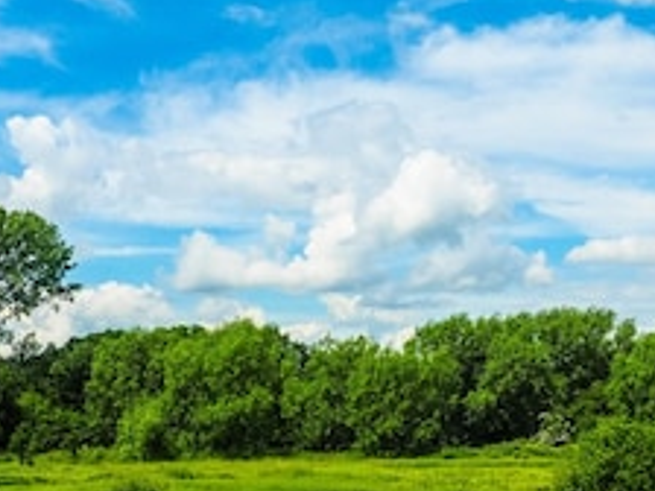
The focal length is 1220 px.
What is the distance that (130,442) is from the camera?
78145 mm

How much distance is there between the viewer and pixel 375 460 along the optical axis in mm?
78372

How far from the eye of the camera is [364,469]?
63.7 m

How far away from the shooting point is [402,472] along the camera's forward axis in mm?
60980

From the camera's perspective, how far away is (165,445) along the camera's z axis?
78.0 meters

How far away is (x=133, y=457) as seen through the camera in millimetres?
77104
